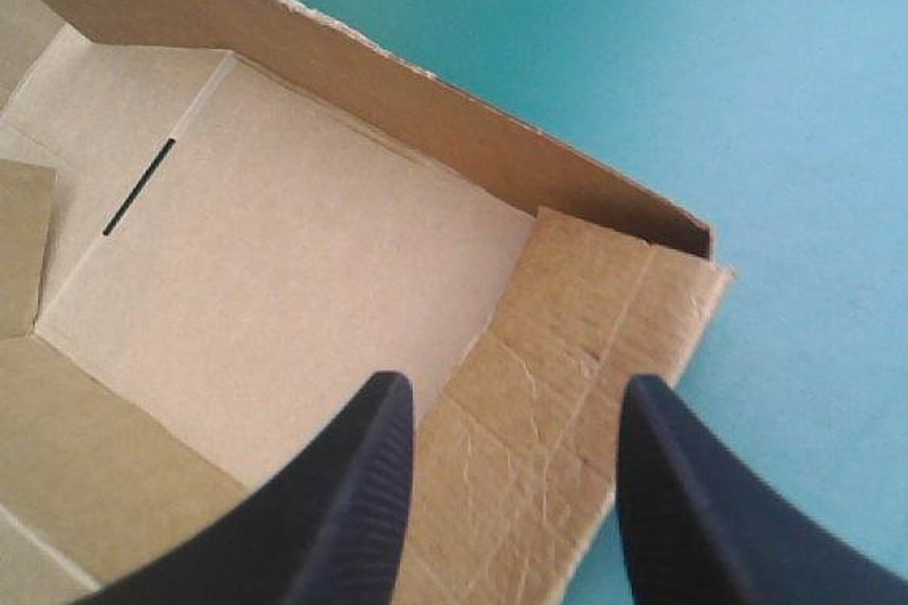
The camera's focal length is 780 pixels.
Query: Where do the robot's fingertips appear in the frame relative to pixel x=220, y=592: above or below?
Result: above
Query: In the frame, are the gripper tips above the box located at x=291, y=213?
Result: no
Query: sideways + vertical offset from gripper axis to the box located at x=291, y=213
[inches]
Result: 4.1 inches to the left; 2.2 inches down
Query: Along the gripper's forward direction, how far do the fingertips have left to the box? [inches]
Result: 9.9 inches
